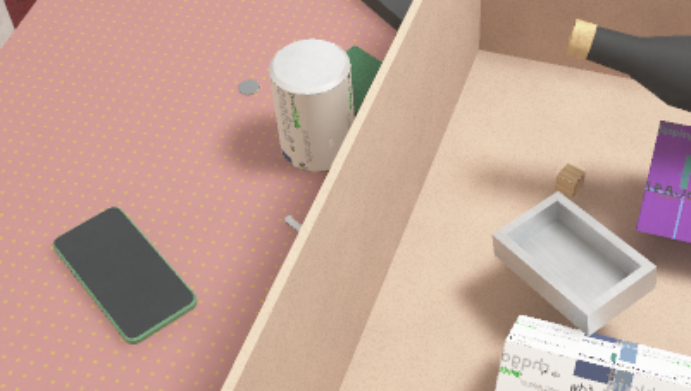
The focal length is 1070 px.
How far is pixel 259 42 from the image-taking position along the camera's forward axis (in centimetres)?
115.8

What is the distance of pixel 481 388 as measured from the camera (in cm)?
85.4

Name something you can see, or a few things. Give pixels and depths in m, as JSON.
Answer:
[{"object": "phone", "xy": [124, 274], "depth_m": 0.950}]

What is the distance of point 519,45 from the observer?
3.602 feet

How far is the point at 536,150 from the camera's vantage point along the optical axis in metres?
1.02

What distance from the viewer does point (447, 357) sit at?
875 millimetres

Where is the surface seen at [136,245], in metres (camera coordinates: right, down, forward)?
(-0.188, 0.045, 0.971)

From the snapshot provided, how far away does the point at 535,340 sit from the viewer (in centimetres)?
77.9

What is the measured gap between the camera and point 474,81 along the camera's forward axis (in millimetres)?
1090

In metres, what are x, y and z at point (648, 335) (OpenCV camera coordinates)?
(0.252, 0.116, 0.876)

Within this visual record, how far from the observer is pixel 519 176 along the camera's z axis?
1.00 meters

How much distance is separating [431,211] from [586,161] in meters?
0.16
